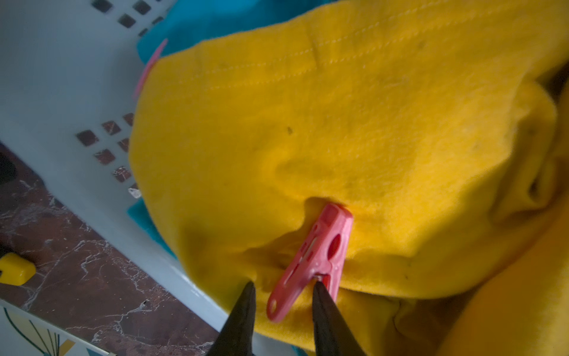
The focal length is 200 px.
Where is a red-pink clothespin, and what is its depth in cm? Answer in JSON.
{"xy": [321, 255], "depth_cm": 8.3}
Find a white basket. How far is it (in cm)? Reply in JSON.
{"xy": [72, 64], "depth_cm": 9.0}
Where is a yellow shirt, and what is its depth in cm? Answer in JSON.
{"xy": [388, 108], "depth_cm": 7.7}
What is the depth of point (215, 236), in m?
0.087
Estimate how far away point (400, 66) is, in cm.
7.3
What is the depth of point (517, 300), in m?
0.079
